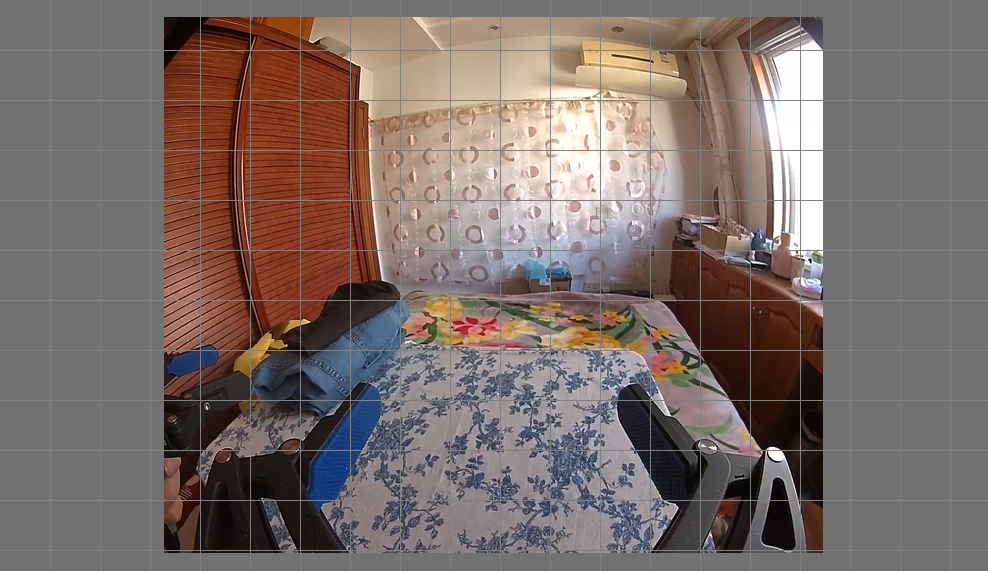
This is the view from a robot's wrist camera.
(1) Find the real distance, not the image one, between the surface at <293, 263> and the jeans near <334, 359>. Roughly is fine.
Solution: 82 cm
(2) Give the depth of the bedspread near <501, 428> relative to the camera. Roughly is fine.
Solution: 34 cm
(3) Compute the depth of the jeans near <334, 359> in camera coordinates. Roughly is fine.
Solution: 37 cm
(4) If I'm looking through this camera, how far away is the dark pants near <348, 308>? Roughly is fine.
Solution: 48 cm
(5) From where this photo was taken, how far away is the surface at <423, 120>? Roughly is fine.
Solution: 204 cm
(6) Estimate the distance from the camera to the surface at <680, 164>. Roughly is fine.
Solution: 177 cm
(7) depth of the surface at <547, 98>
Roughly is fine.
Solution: 185 cm
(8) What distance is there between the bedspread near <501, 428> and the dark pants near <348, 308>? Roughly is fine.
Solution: 34 cm
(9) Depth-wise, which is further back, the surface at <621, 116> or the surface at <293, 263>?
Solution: the surface at <621, 116>
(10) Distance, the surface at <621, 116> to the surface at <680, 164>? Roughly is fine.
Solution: 60 cm
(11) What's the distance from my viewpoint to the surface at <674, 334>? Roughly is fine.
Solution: 105 cm
